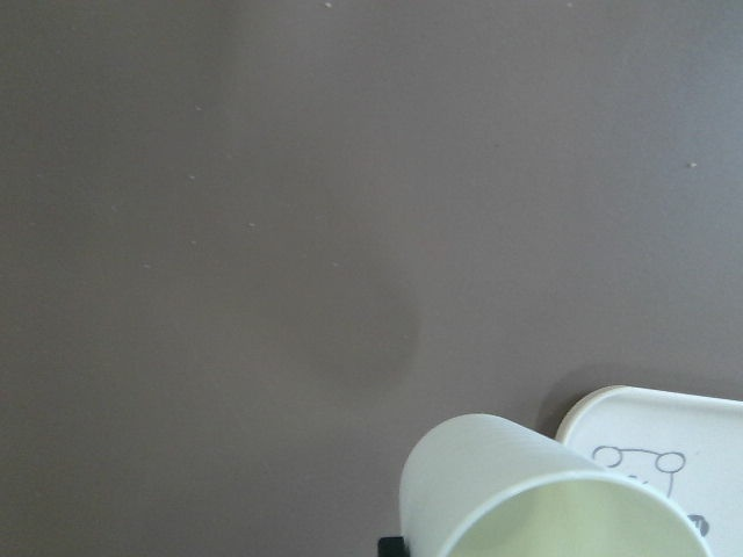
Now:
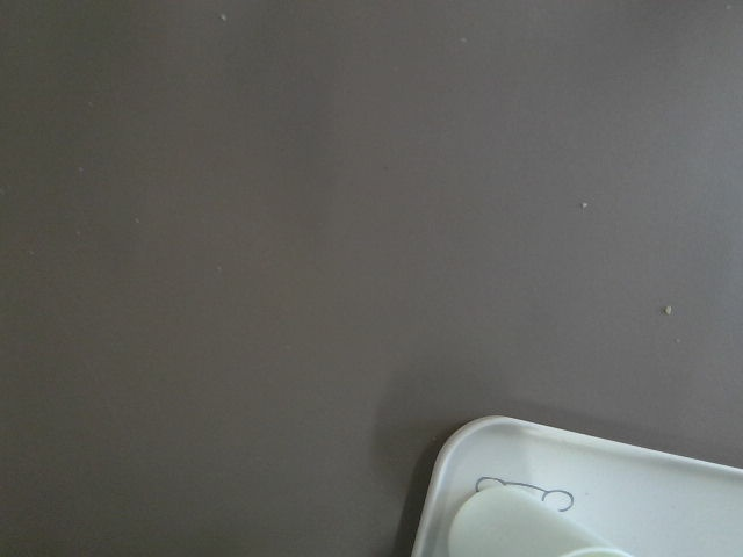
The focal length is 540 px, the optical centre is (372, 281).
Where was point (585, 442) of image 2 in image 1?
[700, 403]
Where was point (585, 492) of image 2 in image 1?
[696, 452]
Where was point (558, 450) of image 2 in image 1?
[673, 413]
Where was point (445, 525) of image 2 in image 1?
hidden
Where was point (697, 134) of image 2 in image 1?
out of view
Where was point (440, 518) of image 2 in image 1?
hidden
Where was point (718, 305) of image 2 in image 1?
out of view
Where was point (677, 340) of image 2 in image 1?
out of view
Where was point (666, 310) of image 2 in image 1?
out of view
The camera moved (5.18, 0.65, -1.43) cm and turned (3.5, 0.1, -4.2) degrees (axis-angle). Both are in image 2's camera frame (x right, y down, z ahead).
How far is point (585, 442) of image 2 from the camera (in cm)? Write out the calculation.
In image 1: (700, 403)
Lens distortion: small
With the camera's turn undone = (700, 403) rotated by (-3.5, -0.1, 4.2) degrees = (693, 462)
Parallax in x = 693 - 585 = 108 px
Pixels from centre = 693 - 372 = 321 px
Depth = (focal length * move right - pixels from centre * move ahead) / parallax = (540 * 5.18 - 321 * (-1.43)) / 108 = (2797.2 - (-459.03)) / 108 = 3256.23 / 108 = 30.2 cm
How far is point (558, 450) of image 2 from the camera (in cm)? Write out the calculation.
In image 1: (673, 413)
Lens distortion: small
With the camera's turn undone = (673, 413) rotated by (-3.5, -0.1, 4.2) degrees = (665, 471)
Parallax in x = 665 - 558 = 107 px
Pixels from centre = 665 - 372 = 293 px
Depth = (focal length * move right - pixels from centre * move ahead) / parallax = (540 * 5.18 - 293 * (-1.43)) / 107 = (2797.2 - (-418.99)) / 107 = 3216.19 / 107 = 30.1 cm
